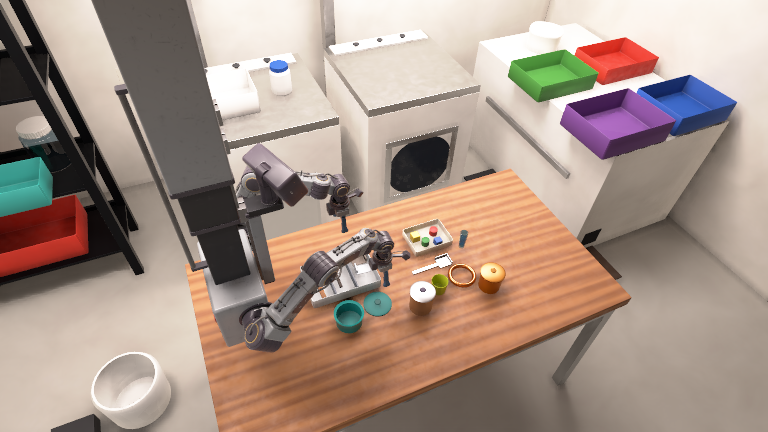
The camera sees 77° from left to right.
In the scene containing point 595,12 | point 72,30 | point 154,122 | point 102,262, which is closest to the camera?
point 154,122

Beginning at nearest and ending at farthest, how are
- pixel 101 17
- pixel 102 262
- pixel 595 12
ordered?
pixel 101 17
pixel 102 262
pixel 595 12

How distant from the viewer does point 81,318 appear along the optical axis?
2675 mm

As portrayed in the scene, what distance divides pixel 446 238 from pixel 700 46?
6.825 feet

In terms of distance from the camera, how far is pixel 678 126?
2.590m

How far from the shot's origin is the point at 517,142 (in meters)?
3.260

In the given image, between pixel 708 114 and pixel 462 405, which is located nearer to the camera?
pixel 462 405

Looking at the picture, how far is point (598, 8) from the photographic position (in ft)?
11.256

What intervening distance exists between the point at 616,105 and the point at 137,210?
10.238ft

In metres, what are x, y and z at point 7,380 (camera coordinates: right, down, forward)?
(-1.899, 0.830, 2.420)

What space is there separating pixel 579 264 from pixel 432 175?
1.286m

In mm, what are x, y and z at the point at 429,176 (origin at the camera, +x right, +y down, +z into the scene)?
(294, -255, 3104)

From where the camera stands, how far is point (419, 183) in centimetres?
311.0

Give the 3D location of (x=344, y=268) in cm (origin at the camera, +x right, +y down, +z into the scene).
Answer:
(-16.2, 21.5, 196.8)

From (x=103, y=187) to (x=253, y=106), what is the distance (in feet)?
5.231

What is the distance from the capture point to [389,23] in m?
3.382

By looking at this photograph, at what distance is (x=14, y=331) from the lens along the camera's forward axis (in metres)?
2.607

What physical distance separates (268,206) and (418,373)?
0.793 metres

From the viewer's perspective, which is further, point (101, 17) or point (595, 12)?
point (595, 12)

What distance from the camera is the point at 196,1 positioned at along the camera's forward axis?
277.3cm

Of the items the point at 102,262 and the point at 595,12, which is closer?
the point at 102,262

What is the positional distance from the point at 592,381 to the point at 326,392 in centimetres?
159.2

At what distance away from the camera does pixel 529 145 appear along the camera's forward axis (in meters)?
3.149
